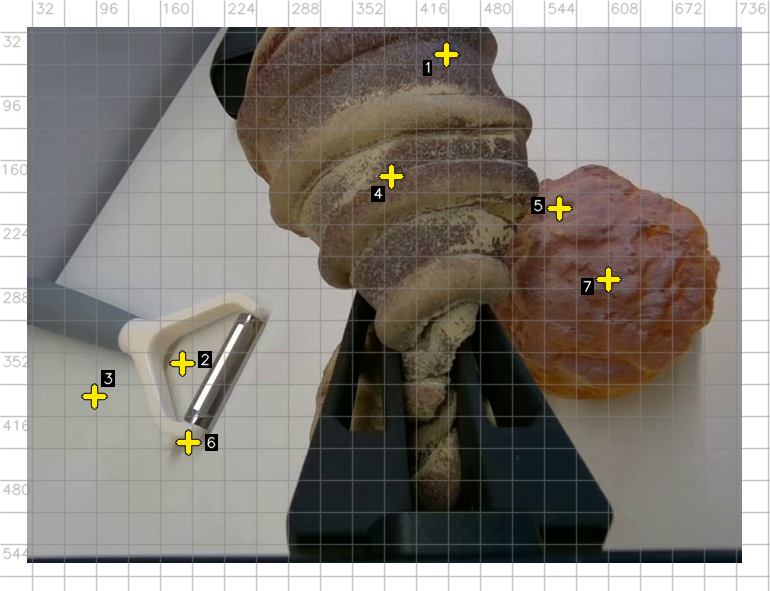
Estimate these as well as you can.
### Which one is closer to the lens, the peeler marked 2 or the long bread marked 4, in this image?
The long bread

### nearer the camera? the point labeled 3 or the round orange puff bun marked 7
The round orange puff bun marked 7

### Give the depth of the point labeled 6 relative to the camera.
200 mm

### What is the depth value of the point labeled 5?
140 mm

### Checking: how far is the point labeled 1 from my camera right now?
85 mm

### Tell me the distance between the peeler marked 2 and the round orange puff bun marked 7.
183 mm

